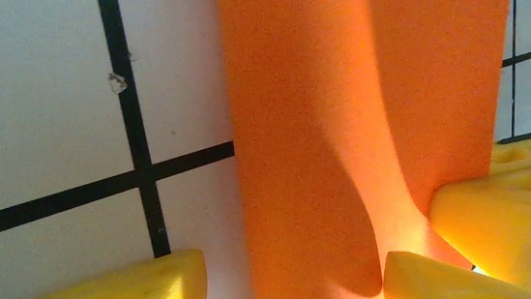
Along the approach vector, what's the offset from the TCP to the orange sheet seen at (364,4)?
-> 20 millimetres.
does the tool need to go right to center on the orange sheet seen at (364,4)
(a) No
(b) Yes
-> (b) Yes
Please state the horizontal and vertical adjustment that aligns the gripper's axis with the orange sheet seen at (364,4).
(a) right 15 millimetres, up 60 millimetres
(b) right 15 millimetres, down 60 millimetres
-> (a) right 15 millimetres, up 60 millimetres
